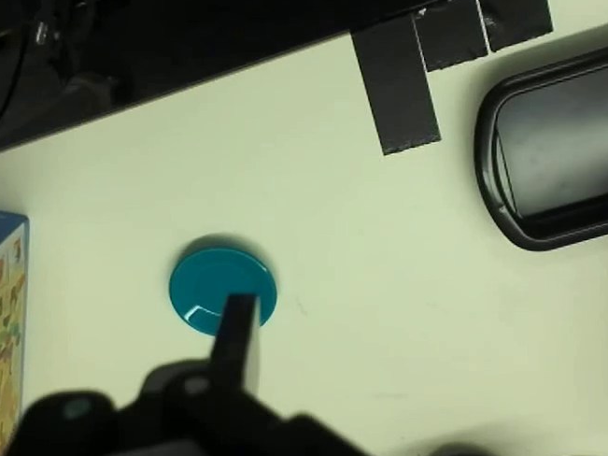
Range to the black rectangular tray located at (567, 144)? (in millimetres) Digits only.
563

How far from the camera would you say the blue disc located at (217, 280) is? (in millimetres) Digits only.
625

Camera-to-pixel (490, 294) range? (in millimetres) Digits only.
629

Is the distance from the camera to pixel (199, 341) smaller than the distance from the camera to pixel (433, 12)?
No.

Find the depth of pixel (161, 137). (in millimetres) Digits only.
590

